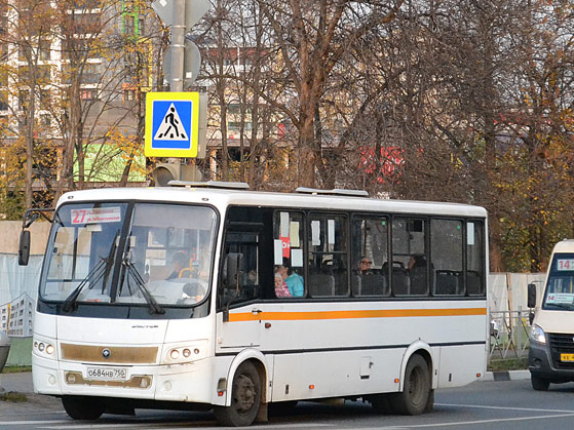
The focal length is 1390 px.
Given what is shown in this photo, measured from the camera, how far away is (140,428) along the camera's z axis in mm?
15558

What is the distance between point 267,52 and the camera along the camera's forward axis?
96.8ft

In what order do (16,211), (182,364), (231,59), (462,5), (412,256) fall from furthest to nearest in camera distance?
(16,211)
(231,59)
(462,5)
(412,256)
(182,364)

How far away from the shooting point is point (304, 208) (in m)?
16.9

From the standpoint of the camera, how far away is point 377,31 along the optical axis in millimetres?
28323

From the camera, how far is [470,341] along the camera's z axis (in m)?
19.9

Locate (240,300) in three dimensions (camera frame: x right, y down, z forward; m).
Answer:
(-0.52, 0.96, 15.64)

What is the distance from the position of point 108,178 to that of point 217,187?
206 feet

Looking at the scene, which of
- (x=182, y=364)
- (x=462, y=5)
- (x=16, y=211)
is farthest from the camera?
(x=16, y=211)

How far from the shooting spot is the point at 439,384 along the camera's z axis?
1925 cm

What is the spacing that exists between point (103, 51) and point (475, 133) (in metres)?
21.0

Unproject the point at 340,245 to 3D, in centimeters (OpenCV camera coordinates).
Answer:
(66, 38, 1741)

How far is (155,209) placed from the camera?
15.6 m

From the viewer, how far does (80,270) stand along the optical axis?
15.7m

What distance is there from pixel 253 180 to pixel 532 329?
10.0 metres

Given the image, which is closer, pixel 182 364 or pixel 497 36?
pixel 182 364

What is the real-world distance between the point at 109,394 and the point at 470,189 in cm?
1817

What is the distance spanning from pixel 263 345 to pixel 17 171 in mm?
44297

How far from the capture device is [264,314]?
1596 cm

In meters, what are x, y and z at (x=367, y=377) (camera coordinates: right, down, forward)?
(1.01, 2.05, 17.67)

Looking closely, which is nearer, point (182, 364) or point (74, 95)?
point (182, 364)

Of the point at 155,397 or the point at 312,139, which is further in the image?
the point at 312,139

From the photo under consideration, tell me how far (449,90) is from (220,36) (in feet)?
17.3
